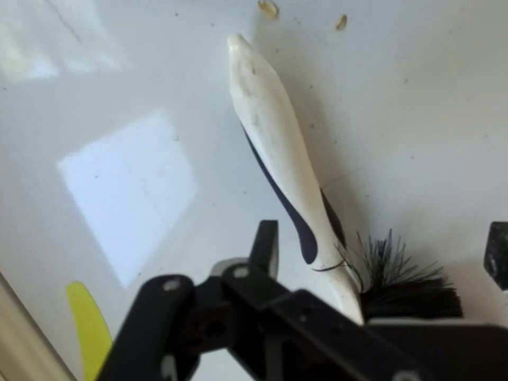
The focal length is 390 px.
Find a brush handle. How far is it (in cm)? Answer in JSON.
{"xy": [263, 107], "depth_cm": 18.4}
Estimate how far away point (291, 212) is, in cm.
21.1
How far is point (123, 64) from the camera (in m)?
0.199
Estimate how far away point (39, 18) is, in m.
0.194
